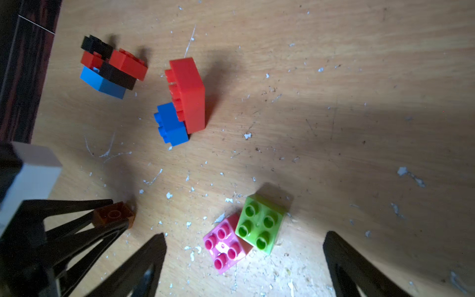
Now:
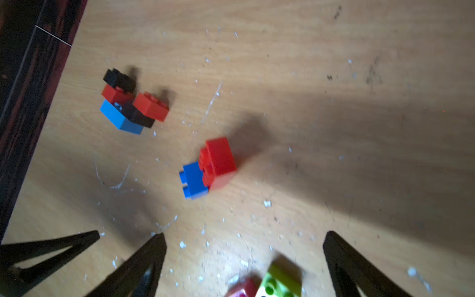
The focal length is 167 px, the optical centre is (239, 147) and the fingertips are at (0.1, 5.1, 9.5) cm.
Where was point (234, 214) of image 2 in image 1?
[216, 154]
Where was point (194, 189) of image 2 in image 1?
[169, 127]
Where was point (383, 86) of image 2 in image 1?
out of view
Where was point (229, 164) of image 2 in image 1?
[197, 81]
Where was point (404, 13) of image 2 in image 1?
out of view
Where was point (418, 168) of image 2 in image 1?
[404, 60]
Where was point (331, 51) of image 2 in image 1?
out of view
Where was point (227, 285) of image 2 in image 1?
[213, 225]
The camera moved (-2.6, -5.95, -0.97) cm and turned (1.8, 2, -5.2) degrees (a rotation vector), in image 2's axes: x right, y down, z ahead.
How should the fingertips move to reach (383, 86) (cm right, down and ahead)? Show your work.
Same point in image 1: out of view, so can't triangulate
Depth ≈ 15.3 cm
Right of the camera ≈ 13.2 cm
Down from the camera ≈ -5.2 cm
From the fingertips = (right, down, depth) − fingertips = (13.2, -5.2, 15.3) − (0.1, 5.1, 9.5) = (13.1, -10.3, 5.8) cm
Between the fingers? no
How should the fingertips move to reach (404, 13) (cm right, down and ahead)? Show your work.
Same point in image 1: out of view, so can't triangulate
Depth ≈ 15.7 cm
Right of the camera ≈ 15.6 cm
Down from the camera ≈ -11.8 cm
From the fingertips = (right, down, depth) − fingertips = (15.6, -11.8, 15.7) − (0.1, 5.1, 9.5) = (15.5, -16.9, 6.2) cm
Between the fingers? no
